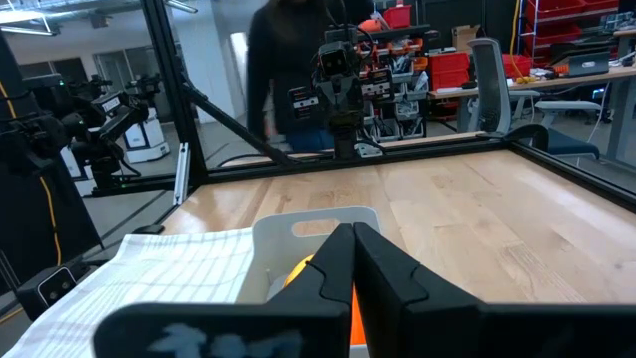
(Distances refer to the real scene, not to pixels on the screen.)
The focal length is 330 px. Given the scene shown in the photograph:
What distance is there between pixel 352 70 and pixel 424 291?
0.543 meters

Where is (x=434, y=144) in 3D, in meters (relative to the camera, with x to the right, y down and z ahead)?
(0.277, -0.082, 0.773)

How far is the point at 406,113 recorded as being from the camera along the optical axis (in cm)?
220.8

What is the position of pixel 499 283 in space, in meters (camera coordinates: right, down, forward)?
(0.186, 0.107, 0.329)

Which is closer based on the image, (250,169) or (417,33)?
(250,169)

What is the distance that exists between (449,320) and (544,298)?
0.339 metres

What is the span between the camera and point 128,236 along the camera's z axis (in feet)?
1.592

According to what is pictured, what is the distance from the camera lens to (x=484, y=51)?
5.511 ft

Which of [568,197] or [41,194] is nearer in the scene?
[568,197]

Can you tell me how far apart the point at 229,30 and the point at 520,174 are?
16.457 feet

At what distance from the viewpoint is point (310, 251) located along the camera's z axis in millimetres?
384

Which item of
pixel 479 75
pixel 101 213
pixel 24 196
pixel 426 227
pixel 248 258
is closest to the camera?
pixel 248 258

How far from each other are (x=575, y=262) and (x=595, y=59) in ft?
7.849

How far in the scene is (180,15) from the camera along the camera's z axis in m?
4.672

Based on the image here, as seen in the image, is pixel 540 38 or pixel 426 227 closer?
pixel 426 227

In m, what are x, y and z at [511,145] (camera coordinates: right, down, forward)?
(0.419, -0.072, 0.699)

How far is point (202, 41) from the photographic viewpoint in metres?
4.790

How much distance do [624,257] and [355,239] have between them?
0.406m

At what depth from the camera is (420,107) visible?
223.5 centimetres

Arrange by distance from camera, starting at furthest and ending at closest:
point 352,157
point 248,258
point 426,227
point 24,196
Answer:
point 24,196, point 352,157, point 426,227, point 248,258

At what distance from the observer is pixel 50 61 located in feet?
14.000

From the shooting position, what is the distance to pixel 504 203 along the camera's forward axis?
0.485 metres

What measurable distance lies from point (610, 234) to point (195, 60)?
5.276 m
